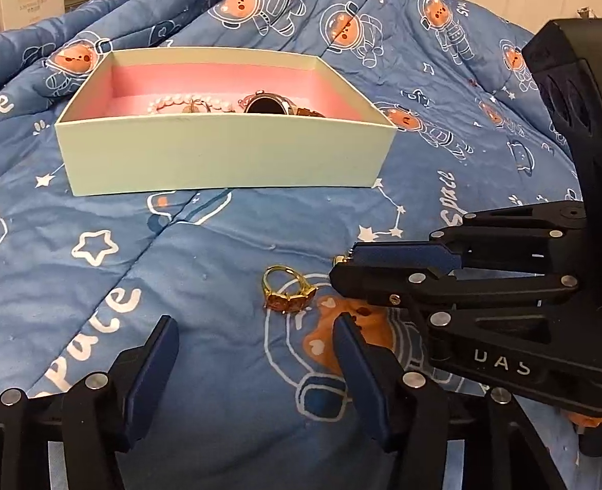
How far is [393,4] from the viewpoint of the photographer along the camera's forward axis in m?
0.364

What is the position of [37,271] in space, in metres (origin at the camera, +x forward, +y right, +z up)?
(0.107, -0.119, -0.013)

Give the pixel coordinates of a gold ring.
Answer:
[286, 290]

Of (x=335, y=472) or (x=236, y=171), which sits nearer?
(x=335, y=472)

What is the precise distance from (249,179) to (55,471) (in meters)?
0.176

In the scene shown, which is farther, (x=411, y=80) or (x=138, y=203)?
(x=411, y=80)

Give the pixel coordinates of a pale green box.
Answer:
[225,159]

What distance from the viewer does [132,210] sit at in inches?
5.96

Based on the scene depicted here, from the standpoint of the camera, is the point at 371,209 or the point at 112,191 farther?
the point at 371,209

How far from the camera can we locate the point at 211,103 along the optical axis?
9.99 inches

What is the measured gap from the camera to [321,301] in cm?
14.3

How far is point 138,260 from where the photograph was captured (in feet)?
0.434

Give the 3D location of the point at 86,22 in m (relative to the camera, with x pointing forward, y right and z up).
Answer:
(0.219, -0.225, 0.247)

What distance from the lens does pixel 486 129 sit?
1.249 ft

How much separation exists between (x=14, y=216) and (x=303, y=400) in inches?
6.79

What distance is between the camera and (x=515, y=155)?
0.333 m

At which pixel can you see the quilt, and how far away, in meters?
[1, 303], 0.089 meters

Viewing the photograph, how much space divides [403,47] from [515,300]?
1.505 ft

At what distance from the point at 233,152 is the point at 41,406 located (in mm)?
149

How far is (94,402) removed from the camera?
0.058 metres
